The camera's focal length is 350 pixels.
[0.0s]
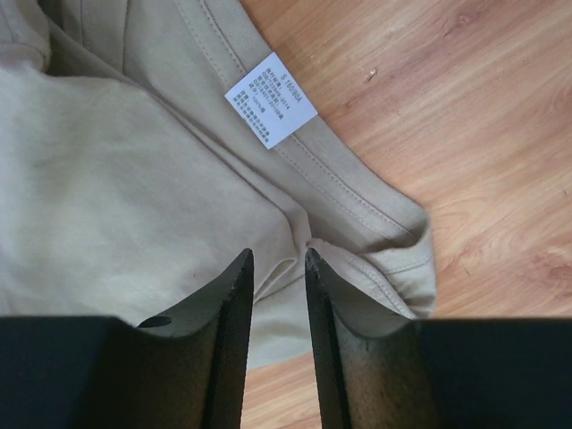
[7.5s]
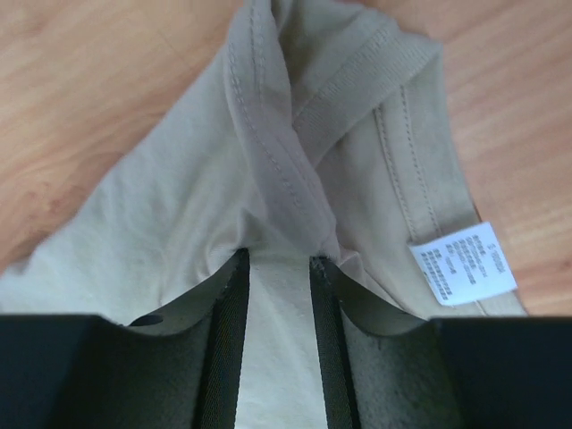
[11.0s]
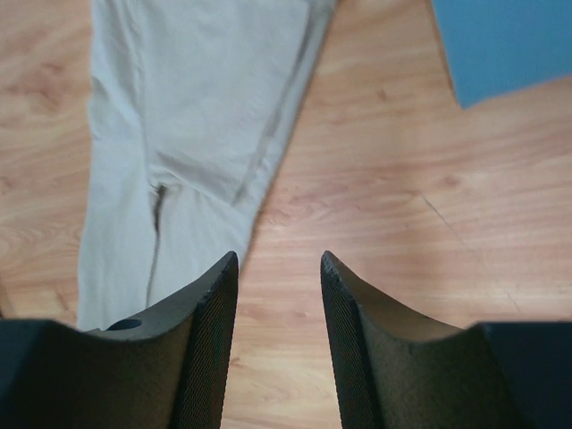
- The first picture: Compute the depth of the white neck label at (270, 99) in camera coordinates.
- It's 148mm away.
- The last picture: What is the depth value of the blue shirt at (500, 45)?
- About 204mm from the camera.
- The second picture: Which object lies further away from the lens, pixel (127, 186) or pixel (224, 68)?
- Pixel (127, 186) is the more distant one.
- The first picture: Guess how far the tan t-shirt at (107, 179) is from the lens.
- 176mm, roughly.
